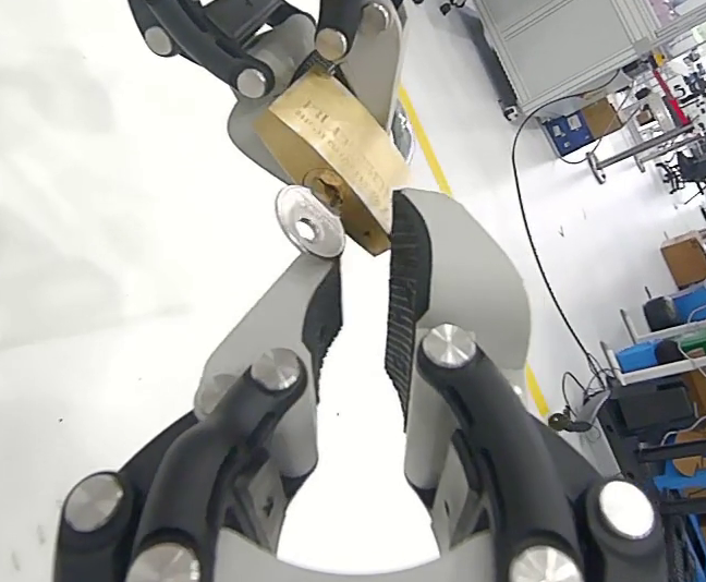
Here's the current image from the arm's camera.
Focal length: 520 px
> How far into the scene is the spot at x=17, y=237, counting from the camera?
0.8 ft
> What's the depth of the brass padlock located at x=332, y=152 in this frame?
0.4 ft
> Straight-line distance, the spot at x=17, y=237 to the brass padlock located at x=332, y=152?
0.6 ft
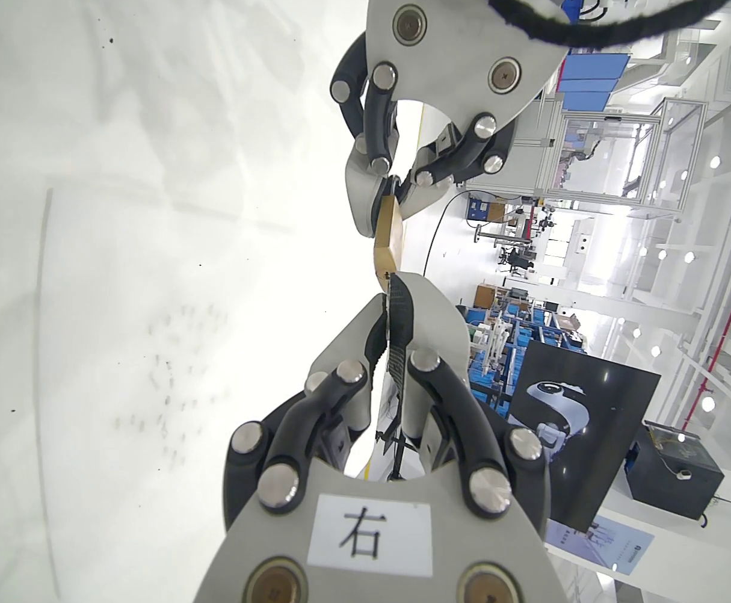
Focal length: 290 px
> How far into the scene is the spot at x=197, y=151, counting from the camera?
0.6 ft
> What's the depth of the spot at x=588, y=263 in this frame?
18.5 ft
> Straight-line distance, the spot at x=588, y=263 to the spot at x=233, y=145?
23.7 ft
